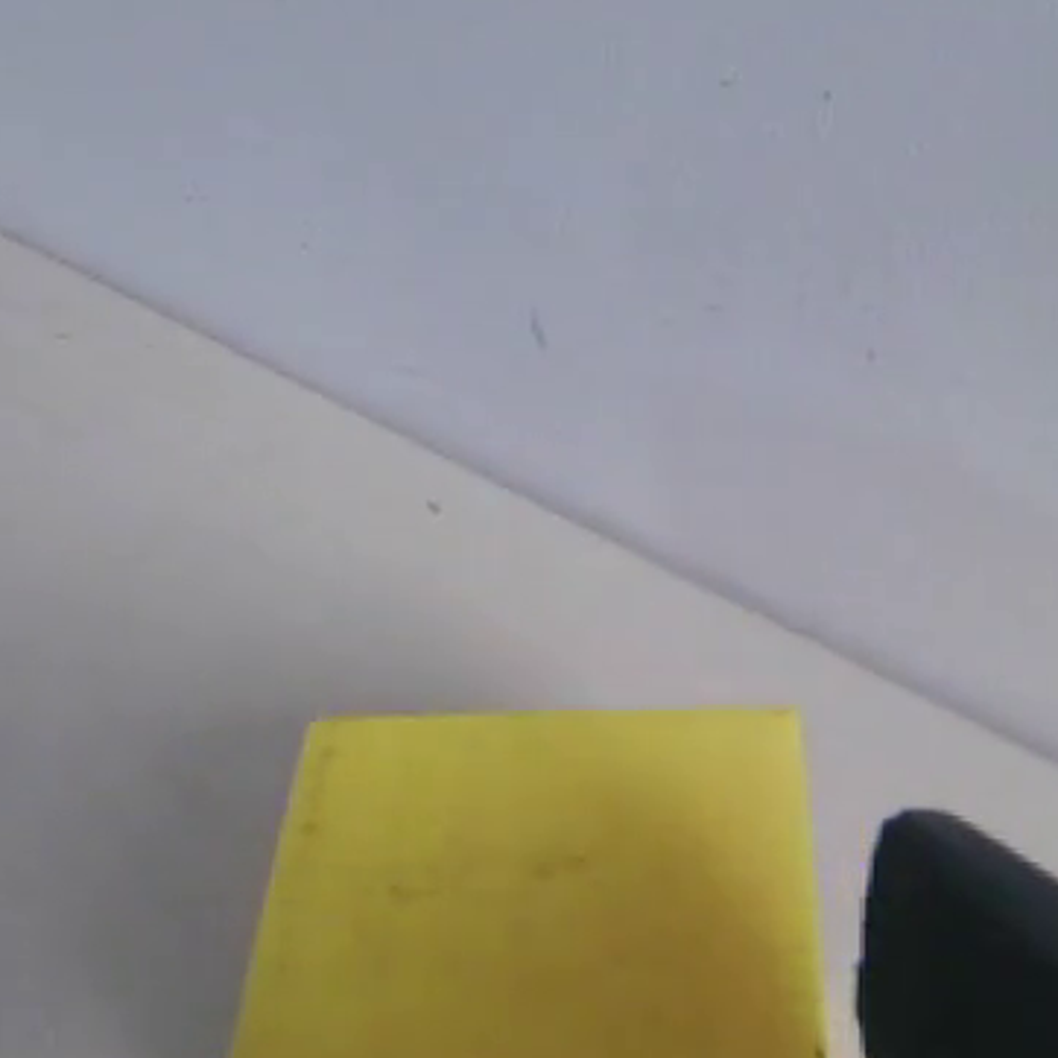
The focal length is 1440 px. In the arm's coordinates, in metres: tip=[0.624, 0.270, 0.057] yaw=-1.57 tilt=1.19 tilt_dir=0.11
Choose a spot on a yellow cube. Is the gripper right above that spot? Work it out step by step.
Yellow cube: pixel (527, 977)
Spot straight below the gripper: (437, 1054)
Error right in the image ≈ 0.009 m
Error up in the image ≈ 0.007 m
Image right, in the arm's axes = (cos(yaw), sin(yaw)) = (cos(-1.57), sin(-1.57)) = (0.001, -1.000)
Image up, in the arm's axes = (-sin(yaw), cos(yaw)) = (1.000, 0.001)
Move = error right × image right + error up × image up = 0.009 × (0.001, -1.000) + 0.007 × (1.000, 0.001) = (0.007, -0.009) m
Goal = tip + move = (0.624, 0.270) + (0.007, -0.009) = (0.631, 0.261) m
Distance to move = √(0.007² + (-0.009)²) = 0.011 m
Lined up (within 0.02 m)? 0.011 < 0.02, so yes
